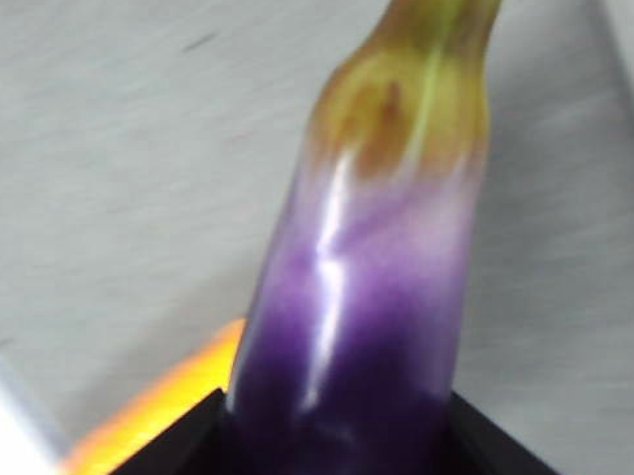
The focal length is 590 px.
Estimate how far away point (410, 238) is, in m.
0.09
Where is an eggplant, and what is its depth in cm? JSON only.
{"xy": [339, 392], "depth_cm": 8.5}
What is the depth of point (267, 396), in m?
0.09
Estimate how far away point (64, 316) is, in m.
0.27
